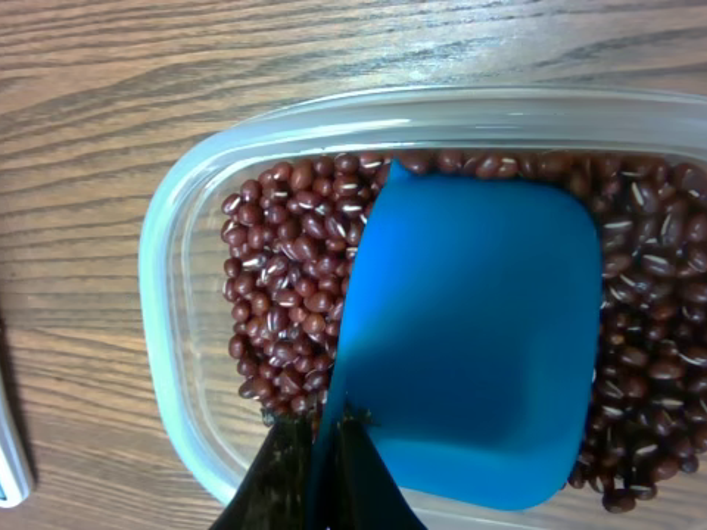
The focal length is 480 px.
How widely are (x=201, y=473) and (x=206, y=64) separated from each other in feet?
0.474

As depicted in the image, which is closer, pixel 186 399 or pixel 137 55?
pixel 186 399

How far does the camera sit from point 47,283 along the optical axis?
0.740 ft

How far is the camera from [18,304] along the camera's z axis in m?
0.234

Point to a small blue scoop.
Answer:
(475,354)

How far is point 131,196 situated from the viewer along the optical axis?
202mm

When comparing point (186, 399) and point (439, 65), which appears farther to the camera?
point (439, 65)

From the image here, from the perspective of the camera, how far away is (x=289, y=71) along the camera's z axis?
6.82 inches

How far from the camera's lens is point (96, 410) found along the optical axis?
0.791 feet

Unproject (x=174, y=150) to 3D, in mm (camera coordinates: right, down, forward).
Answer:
(-73, -47, 192)

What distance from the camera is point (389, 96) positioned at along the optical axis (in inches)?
6.61

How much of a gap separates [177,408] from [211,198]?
2.39 inches

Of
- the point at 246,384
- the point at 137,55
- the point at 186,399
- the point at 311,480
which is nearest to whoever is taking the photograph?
the point at 311,480

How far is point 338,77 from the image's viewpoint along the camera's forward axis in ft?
0.558

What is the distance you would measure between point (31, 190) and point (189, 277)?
135 millimetres

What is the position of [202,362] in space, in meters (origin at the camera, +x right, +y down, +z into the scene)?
(-0.070, 0.045, 0.218)

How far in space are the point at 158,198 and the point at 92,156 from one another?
4.32 inches

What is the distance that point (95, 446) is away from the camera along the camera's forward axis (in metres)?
0.249
